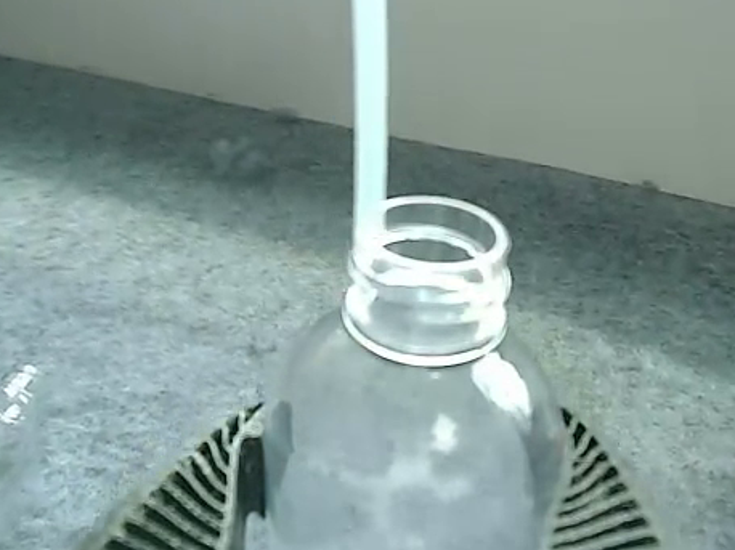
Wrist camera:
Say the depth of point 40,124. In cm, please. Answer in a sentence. The depth is 48.9 centimeters.
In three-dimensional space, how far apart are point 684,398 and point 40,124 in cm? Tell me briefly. Approximately 42.6 centimeters.
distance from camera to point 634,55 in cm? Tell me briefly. Close to 41.0 centimeters.
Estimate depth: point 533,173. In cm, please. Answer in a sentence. The camera is 45.5 centimeters from point 533,173.
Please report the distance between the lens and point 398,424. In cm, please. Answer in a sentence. I'd say 10.7 centimeters.
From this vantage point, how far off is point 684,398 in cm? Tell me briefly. Around 29.7 centimeters.
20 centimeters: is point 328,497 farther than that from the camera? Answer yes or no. No
